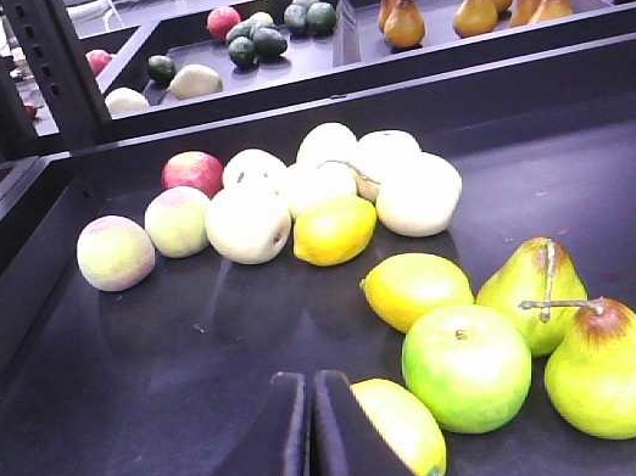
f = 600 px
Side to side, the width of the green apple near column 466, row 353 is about 0.077 m.
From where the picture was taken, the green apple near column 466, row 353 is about 0.365 m away.
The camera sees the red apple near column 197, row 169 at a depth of 0.707 m.
